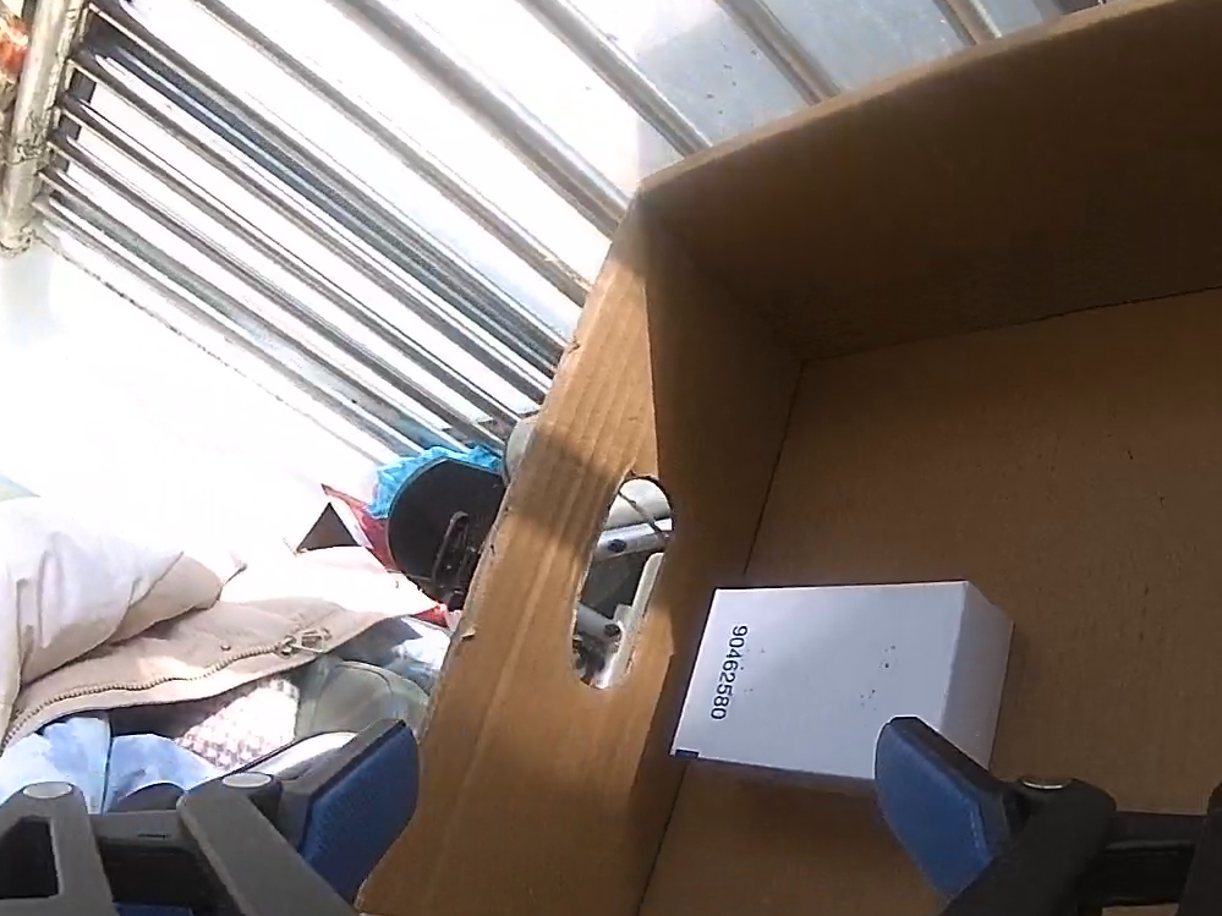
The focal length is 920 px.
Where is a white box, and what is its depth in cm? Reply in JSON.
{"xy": [801, 672], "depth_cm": 26.4}
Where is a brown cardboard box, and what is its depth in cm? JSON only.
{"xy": [1209, 323], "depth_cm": 25.4}
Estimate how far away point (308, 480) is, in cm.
156.3
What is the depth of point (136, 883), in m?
0.077
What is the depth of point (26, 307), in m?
1.236
